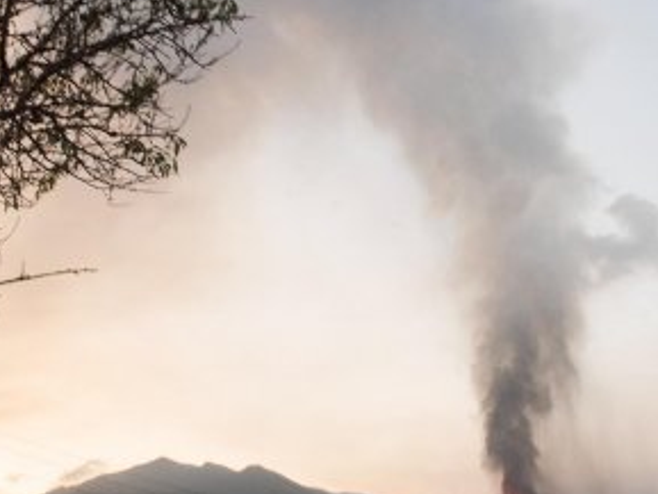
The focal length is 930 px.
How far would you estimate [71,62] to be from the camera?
6145mm

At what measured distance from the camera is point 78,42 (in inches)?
244

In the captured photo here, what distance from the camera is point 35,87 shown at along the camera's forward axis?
5.96 m

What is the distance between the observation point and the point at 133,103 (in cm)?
643

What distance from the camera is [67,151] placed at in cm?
637

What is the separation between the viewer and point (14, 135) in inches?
240
